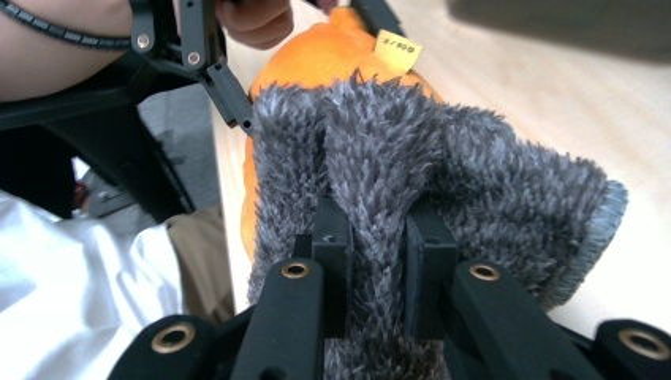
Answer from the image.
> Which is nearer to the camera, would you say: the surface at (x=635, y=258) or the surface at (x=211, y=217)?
The surface at (x=635, y=258) is closer to the camera.
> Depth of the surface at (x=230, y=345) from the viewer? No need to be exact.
It's 6 cm away.
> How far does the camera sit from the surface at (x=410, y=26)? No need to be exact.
I'd say 34 cm.
